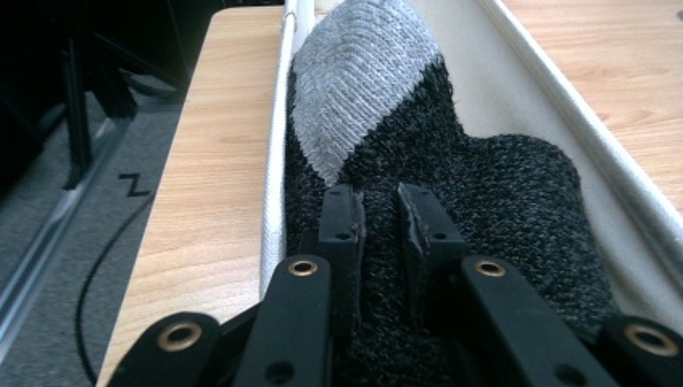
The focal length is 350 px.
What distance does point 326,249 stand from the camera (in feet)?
0.250

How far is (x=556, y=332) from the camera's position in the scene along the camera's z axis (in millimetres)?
54

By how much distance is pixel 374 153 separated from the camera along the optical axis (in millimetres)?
122

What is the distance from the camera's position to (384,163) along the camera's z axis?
12.3cm

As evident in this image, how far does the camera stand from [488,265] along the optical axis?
72 millimetres

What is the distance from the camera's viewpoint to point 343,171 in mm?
122

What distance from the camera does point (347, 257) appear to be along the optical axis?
76 mm

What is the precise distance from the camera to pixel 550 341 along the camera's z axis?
0.053 metres
